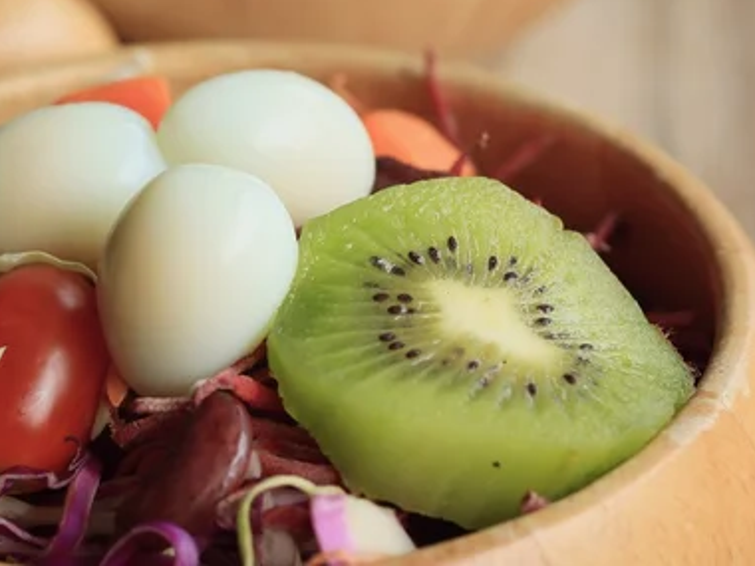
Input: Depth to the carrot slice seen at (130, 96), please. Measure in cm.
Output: 37
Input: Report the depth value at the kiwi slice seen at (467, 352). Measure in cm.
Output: 32
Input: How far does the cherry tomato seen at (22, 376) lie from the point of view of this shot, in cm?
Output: 32
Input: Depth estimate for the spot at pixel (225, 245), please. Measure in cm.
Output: 32
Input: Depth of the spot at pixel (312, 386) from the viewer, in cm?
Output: 31
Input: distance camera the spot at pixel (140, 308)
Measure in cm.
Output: 32
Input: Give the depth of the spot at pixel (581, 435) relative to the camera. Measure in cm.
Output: 30
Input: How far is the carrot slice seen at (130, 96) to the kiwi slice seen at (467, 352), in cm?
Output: 8
